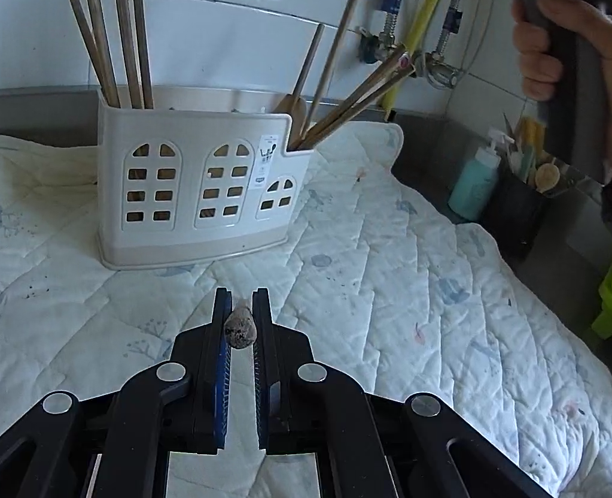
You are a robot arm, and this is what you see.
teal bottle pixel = [474, 184]
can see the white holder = yes
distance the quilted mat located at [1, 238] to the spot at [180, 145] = 20.1 centimeters
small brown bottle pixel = not in this picture
